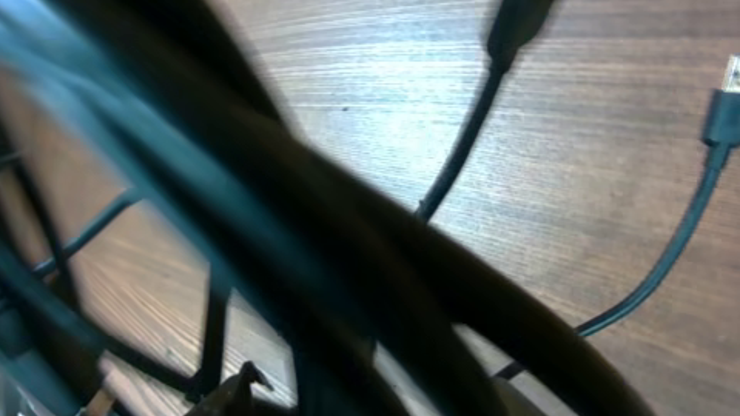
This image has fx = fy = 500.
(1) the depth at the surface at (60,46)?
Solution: It's roughly 67 millimeters from the lens.
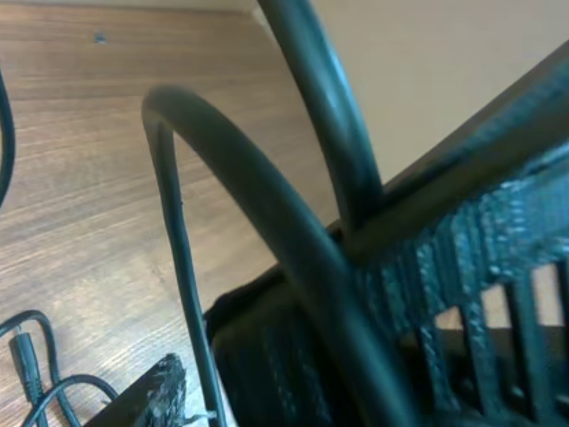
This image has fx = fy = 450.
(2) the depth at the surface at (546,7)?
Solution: It's roughly 575 millimeters from the lens.
